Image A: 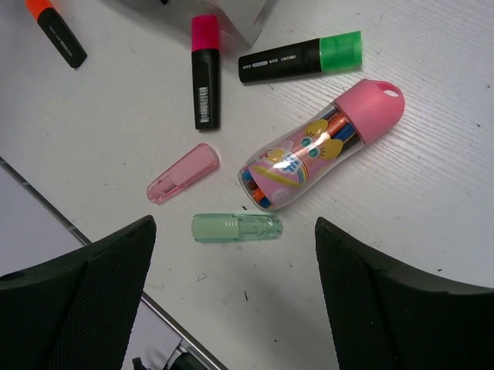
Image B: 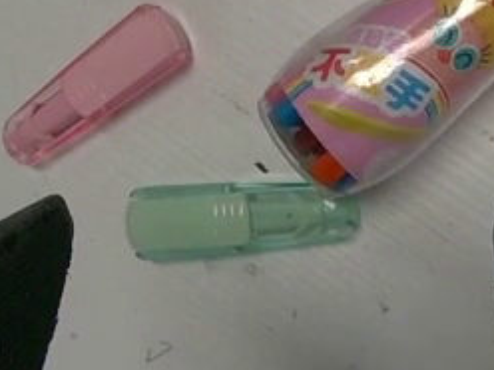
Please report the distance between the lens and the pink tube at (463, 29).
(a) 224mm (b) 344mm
a
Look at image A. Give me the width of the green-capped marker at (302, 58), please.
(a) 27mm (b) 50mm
a
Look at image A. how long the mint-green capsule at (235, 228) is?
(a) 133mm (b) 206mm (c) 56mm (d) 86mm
d
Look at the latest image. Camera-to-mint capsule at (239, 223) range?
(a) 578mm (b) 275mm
b
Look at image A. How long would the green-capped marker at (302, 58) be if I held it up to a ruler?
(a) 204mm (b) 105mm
b
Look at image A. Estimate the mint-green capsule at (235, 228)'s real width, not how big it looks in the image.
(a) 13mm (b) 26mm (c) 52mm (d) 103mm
b
